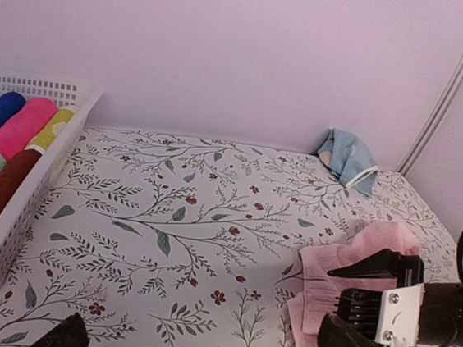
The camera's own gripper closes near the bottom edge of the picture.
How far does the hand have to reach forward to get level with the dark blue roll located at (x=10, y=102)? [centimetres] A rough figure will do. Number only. 30
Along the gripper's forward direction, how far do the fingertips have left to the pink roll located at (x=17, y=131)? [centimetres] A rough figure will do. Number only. 23
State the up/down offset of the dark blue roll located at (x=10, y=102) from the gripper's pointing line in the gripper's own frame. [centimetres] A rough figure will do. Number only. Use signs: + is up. 6
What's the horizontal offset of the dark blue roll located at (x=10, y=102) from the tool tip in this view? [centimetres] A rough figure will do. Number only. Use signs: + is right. -29
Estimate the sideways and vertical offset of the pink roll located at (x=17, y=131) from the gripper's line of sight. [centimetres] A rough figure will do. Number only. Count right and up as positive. -23, 3
